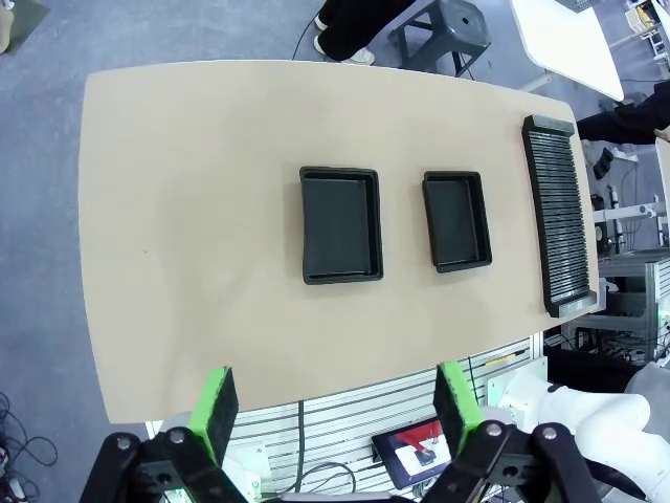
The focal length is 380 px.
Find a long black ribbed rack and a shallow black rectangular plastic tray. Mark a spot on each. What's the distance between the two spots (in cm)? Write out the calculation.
Long black ribbed rack: pixel (559, 217), depth ≈ 80.4 cm
Shallow black rectangular plastic tray: pixel (340, 196), depth ≈ 64.4 cm
Difference across the image ≈ 53.8 cm
Depth difference = 80.4 - 64.4 = 16.0 cm
Distance = sqrt(difference across the image^2 + depth difference^2) = sqrt(53.8^2 + 16.0^2) = 56.1 cm
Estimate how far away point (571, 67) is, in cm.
92.1
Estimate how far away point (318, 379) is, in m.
0.621
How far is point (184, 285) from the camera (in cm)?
55.6
